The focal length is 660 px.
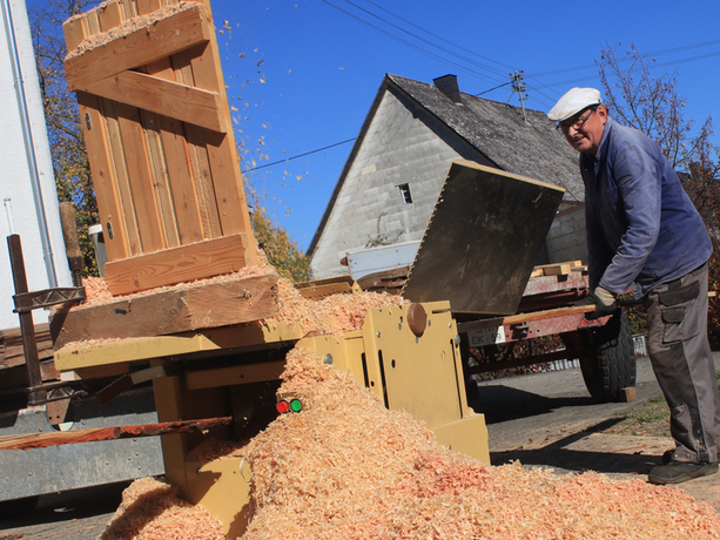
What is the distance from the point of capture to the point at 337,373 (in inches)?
118

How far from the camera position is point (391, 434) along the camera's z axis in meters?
2.79

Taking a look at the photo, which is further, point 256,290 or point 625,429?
point 625,429

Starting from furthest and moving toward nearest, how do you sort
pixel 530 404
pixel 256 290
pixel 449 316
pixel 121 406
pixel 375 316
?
1. pixel 530 404
2. pixel 121 406
3. pixel 449 316
4. pixel 375 316
5. pixel 256 290

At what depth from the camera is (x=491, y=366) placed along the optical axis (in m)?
6.90

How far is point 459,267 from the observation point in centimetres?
432

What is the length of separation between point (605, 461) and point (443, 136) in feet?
54.9

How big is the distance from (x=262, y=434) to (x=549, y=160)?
69.1 ft

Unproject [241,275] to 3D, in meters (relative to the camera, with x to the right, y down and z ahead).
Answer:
(-0.54, 0.02, 3.02)

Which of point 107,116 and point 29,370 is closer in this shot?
point 107,116

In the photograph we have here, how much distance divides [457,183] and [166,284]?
5.96 ft

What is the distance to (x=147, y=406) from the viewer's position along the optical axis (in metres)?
5.84

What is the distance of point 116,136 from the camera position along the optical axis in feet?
11.5

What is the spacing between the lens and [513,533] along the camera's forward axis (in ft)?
6.65

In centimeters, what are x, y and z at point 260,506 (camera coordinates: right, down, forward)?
(-41, 98, 274)

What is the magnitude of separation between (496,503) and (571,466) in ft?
7.03

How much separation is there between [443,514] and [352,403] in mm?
833

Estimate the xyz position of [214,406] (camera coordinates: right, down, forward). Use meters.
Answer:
(-0.82, 0.77, 3.72)

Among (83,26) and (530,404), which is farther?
(530,404)

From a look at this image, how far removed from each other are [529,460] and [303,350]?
231 cm

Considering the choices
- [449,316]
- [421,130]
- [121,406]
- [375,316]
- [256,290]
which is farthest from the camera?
[421,130]

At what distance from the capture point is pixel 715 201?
53.1 ft

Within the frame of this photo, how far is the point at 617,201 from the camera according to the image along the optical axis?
359cm
